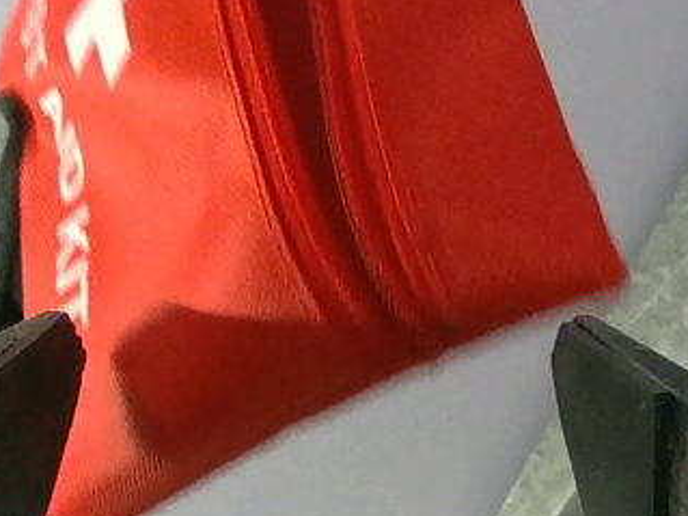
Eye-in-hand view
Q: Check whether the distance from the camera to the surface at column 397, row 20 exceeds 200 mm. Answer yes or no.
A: No
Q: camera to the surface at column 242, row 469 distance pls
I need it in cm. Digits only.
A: 66.5
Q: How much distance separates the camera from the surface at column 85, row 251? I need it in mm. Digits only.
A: 171
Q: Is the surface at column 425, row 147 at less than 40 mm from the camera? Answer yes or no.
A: No
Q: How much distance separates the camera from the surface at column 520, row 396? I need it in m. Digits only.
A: 0.672
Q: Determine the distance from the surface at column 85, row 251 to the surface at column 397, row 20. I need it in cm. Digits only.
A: 8.7
